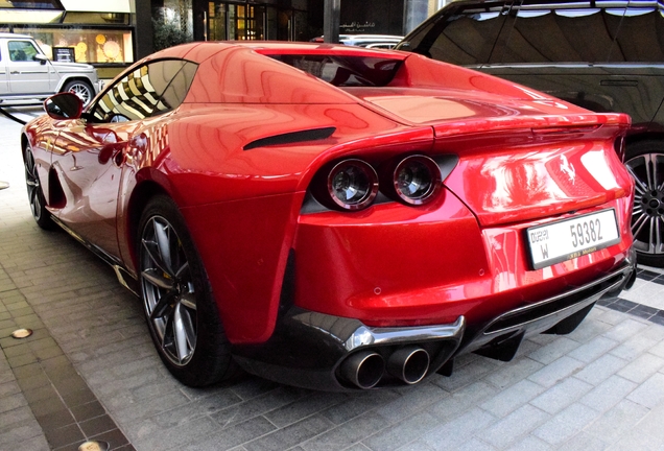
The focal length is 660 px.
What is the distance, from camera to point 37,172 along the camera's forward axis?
16.3ft

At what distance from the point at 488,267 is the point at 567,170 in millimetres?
599

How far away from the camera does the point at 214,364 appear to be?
2561mm

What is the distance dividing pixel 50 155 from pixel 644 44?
160 inches

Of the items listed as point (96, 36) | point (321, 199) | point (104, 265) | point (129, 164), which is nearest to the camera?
point (321, 199)

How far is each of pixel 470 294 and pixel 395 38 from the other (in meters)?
13.9

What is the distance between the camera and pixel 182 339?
2.79m

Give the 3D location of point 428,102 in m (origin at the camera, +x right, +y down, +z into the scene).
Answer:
(0.38, -0.48, 2.57)

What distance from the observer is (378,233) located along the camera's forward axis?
210 centimetres

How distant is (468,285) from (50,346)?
216cm

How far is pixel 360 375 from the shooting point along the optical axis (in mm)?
2139

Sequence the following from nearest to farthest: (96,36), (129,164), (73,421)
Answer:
(73,421) → (129,164) → (96,36)

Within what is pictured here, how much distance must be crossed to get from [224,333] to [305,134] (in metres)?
0.83

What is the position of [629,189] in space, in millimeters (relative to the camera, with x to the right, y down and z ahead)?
(1278, -155, 2824)

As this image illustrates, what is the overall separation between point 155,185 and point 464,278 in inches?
55.1

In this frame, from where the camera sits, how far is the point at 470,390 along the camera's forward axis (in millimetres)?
2789

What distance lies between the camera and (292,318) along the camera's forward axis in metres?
2.21

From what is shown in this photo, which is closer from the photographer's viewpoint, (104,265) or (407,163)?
(407,163)

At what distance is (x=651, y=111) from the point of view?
173 inches

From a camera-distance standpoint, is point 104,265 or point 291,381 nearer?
point 291,381

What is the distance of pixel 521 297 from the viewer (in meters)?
2.29

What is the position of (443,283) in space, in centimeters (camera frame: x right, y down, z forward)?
(37, 19, 218)
